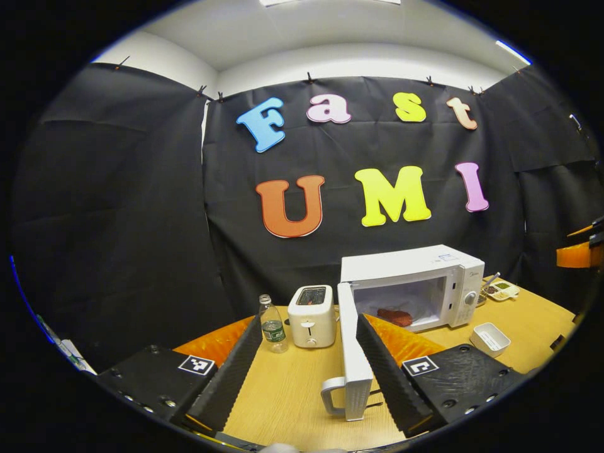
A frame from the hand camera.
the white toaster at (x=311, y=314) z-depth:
460 millimeters
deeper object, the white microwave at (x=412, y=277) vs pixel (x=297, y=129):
Pixel (x=297, y=129)
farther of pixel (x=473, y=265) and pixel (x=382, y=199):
Pixel (x=382, y=199)
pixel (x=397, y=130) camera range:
805 millimeters
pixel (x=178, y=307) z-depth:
642 millimeters
